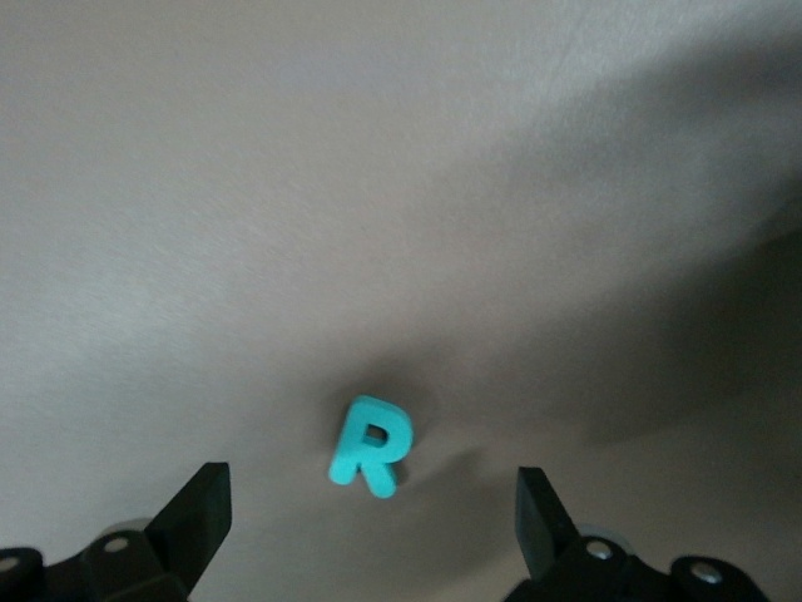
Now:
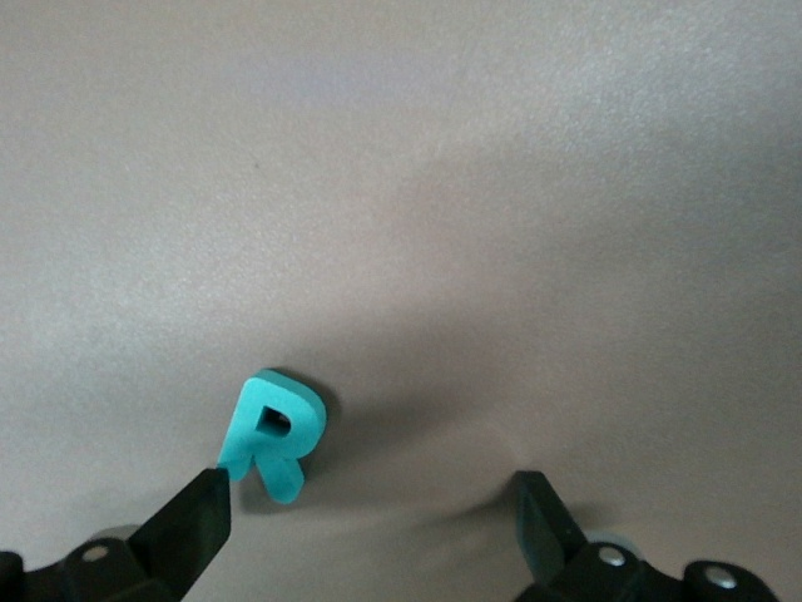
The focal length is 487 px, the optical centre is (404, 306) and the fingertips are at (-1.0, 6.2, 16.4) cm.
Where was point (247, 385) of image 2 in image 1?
[353, 407]
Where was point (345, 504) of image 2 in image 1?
[429, 494]
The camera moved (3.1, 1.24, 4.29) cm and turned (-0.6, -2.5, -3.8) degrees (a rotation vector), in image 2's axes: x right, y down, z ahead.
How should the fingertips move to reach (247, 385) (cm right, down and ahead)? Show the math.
Match in image 1: (353, 407)
Lens distortion: small
Without the rotation = (353, 407) rotated by (0.6, 2.5, 3.8) degrees = (368, 398)
Shift in x = 368 - 247 = 121 px
Pixels from centre = 368 - 404 = -36 px
Depth = (focal length · move right - pixels from centre · move ahead) / shift = (487 · 3.1 - (-36) · 4.29) / 121 = (1509.7 - (-154.44)) / 121 = 1664.14 / 121 = 13.8 cm
Right of the camera = (x - centre x) · depth / focal length = (247 - 404) · 13.8 / 487 = -4.4 cm
Down from the camera = (y - centre y) · depth / focal length = (385 - 306) · 13.8 / 487 = 2.2 cm
Offset = (right, down, depth) - fingertips = (-4.4, 2.2, 13.8) - (-1.0, 6.2, 16.4) = (-3.4, -4.0, -2.6) cm
Would closing now pinch that exact spot? no
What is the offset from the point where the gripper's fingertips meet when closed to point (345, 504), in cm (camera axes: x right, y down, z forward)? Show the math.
Match in image 1: (429, 494)
Lens distortion: small
Without the rotation = (429, 494) rotated by (0.6, 2.5, 3.8) degrees = (438, 491)
Shift in x = 438 - 345 = 93 px
Pixels from centre = 438 - 404 = 34 px
Depth = (focal length · move right - pixels from centre · move ahead) / shift = (487 · 3.1 - 34 · 4.29) / 93 = (1509.7 - 145.86) / 93 = 1363.84 / 93 = 14.7 cm
Right of the camera = (x - centre x) · depth / focal length = (345 - 404) · 14.7 / 487 = -1.8 cm
Down from the camera = (y - centre y) · depth / focal length = (504 - 306) · 14.7 / 487 = 6.0 cm
Offset = (right, down, depth) - fingertips = (-1.8, 6.0, 14.7) - (-1.0, 6.2, 16.4) = (-0.8, -0.2, -1.7) cm
Would closing now pinch that exact spot? yes
